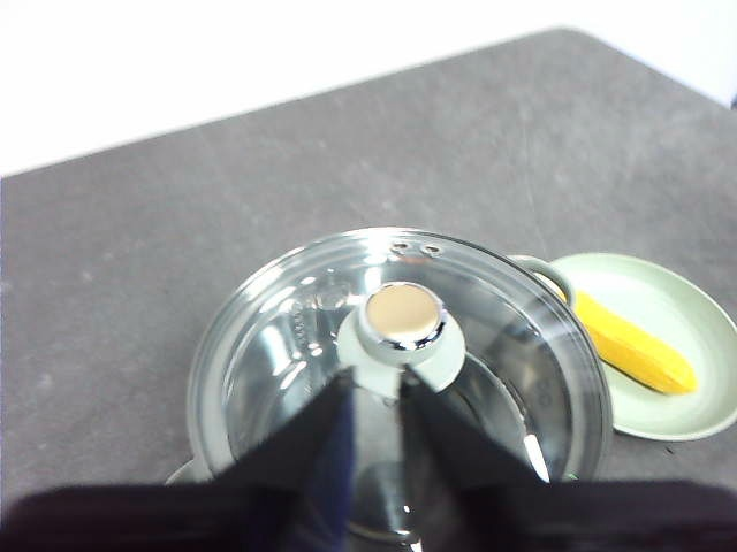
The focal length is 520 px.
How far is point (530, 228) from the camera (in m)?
0.605
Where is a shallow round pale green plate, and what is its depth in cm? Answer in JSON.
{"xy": [636, 288], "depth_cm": 53.3}
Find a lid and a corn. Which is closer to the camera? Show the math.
Lid: at (374, 299), depth ≈ 27.3 cm
Corn: at (625, 345), depth ≈ 44.2 cm
Comparison: 27.3 < 44.2
Answer: lid
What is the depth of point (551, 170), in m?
0.682
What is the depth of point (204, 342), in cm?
32.5
